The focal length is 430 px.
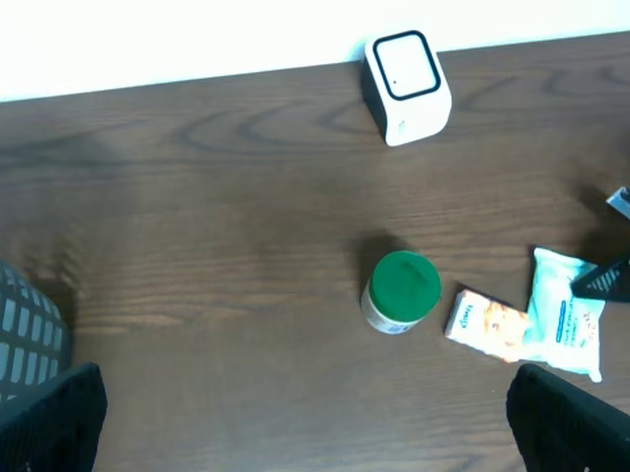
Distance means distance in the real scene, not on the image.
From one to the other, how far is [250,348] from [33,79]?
47.5 centimetres

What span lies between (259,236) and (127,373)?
20.8cm

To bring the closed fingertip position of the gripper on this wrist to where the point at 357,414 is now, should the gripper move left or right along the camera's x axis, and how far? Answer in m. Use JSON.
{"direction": "right", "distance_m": 0.047}

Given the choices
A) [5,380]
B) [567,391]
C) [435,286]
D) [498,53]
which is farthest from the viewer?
[498,53]

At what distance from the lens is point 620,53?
658 millimetres

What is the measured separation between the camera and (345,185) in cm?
54.8

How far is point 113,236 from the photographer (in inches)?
20.08

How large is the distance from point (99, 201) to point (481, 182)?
0.49 metres

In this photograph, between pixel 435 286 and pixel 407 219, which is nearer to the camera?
pixel 435 286

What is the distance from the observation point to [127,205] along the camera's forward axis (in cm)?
52.8

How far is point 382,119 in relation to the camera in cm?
55.4

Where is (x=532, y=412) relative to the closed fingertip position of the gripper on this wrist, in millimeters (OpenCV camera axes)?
(49, 3, -6)

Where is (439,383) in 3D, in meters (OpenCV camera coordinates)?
(0.131, 0.156, 0.453)

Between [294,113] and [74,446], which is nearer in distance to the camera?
[74,446]

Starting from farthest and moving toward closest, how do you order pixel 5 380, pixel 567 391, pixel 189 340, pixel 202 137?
pixel 202 137 → pixel 189 340 → pixel 5 380 → pixel 567 391

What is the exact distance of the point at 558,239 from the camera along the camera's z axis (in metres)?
0.53

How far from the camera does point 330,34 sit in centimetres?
58.9

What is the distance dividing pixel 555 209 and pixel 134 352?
0.53 meters

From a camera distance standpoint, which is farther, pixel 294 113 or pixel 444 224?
pixel 294 113

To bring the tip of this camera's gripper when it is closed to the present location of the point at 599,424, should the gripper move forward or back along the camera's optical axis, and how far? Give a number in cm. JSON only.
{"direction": "back", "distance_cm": 2.4}

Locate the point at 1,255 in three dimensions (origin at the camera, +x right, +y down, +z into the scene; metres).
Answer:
(-0.375, 0.023, 0.496)

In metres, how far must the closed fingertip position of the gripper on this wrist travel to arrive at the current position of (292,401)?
0.37

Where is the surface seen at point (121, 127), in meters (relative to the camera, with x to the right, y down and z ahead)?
(-0.266, -0.148, 0.575)

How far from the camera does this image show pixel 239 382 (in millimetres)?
448

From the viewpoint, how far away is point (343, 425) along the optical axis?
1.424 feet

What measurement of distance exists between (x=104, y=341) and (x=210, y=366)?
122mm

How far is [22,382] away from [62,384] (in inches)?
13.04
